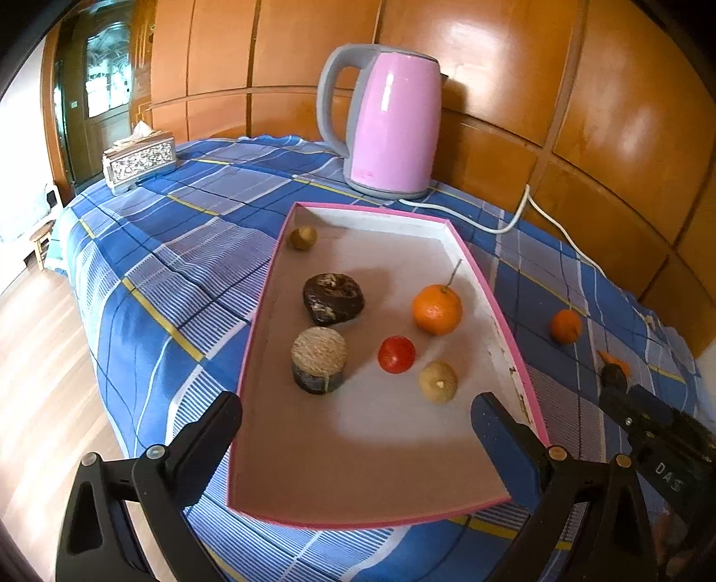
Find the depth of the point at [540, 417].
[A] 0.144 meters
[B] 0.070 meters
[A]
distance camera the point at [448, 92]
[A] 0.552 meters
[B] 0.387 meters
[B]
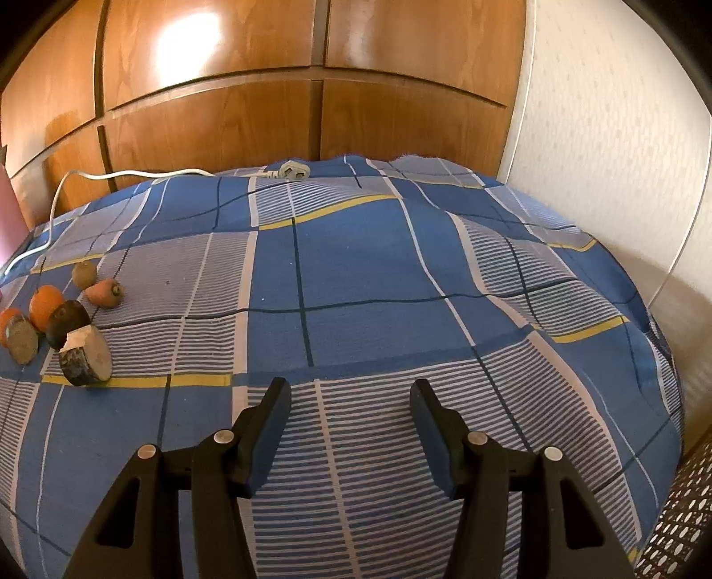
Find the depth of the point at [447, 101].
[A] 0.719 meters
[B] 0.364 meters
[B]
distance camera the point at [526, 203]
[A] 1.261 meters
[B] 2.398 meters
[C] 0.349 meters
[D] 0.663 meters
[C]
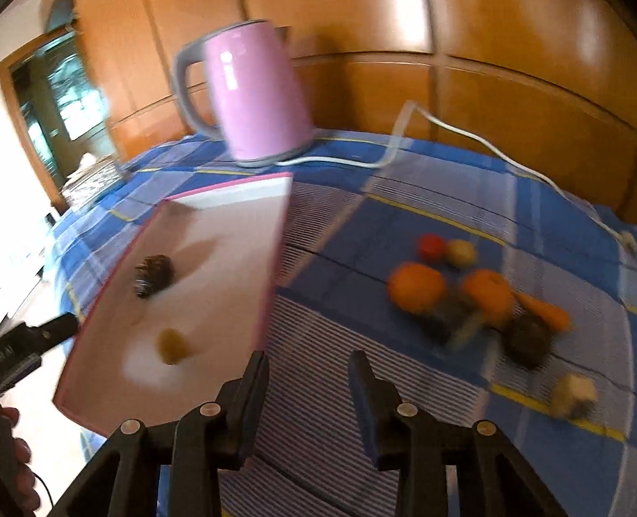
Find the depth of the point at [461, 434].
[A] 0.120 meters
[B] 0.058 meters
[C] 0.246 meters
[B]
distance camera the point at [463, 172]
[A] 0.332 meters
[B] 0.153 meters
[A]
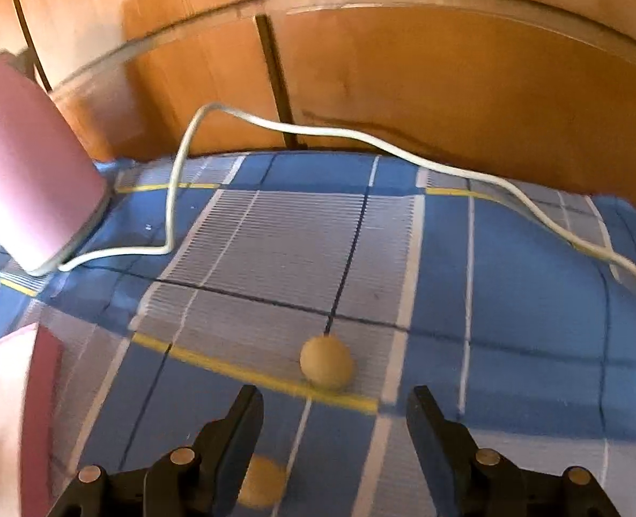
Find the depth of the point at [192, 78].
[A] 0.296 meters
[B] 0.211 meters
[A]
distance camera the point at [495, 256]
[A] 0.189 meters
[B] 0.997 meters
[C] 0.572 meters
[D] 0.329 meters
[A]
